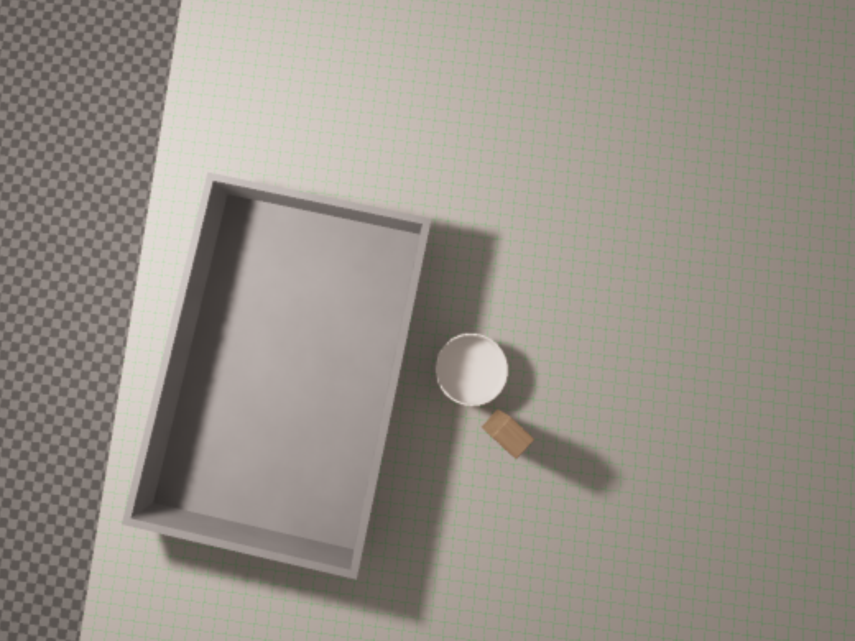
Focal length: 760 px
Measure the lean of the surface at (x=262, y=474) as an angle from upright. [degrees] Around 90°.
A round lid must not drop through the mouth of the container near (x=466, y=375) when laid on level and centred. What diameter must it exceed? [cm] Around 8.3 cm.
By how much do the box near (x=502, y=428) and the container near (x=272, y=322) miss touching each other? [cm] Around 11.5 cm.
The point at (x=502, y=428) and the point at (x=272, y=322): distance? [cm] Around 31.1 cm.
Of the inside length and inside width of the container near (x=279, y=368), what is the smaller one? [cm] Around 25.2 cm.
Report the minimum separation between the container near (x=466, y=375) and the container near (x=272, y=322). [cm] Around 4.3 cm.
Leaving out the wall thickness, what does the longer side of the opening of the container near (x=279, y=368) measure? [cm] Around 39.4 cm.
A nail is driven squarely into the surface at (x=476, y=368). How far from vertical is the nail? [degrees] Around 0°.
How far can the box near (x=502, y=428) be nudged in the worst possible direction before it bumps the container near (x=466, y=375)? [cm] Around 1.8 cm.
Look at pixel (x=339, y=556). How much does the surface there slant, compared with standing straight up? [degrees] Around 0°.
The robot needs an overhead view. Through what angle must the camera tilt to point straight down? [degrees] Around 4°.
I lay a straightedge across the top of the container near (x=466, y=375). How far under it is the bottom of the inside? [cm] Around 3.0 cm.
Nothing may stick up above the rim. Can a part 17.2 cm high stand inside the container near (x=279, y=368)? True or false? False.
